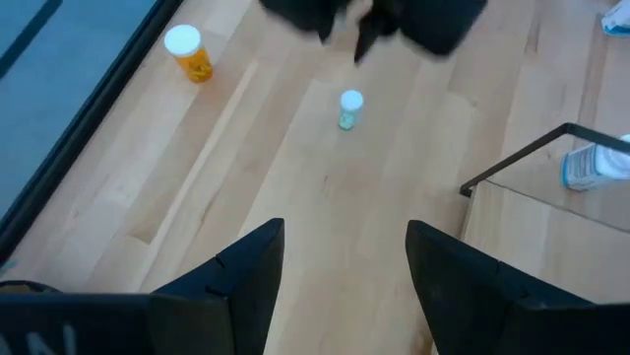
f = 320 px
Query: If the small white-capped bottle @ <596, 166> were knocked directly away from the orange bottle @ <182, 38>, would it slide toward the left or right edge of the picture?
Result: right
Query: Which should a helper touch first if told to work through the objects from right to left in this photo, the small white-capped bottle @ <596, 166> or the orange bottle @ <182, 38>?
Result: the small white-capped bottle
